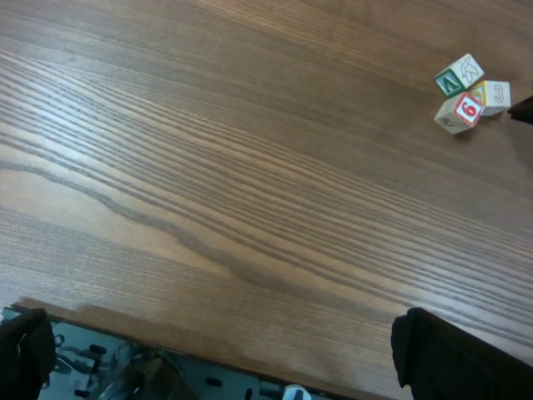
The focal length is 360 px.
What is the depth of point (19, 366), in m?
0.082
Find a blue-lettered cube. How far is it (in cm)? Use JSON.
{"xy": [462, 73], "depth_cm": 39.0}
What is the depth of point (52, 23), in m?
0.364
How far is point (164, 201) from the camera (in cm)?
35.5
